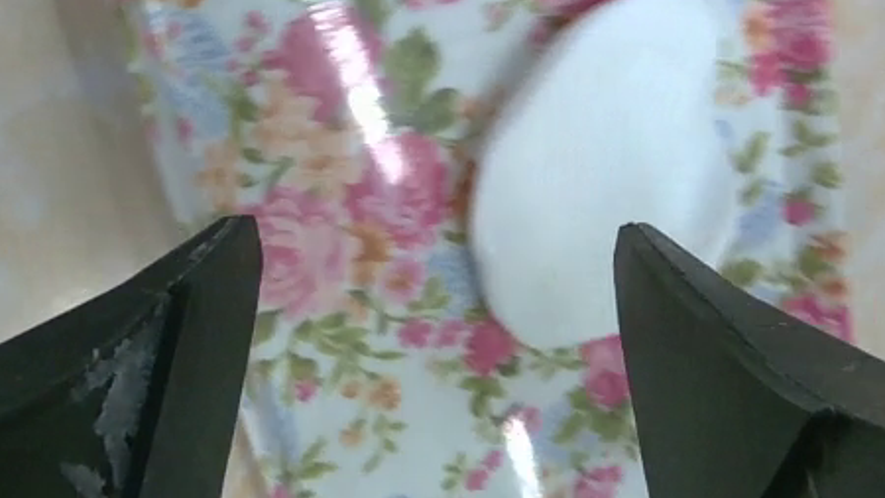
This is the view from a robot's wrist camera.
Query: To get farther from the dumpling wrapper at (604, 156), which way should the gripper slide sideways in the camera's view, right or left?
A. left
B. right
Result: A
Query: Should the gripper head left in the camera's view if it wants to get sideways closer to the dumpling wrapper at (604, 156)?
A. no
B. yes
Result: A
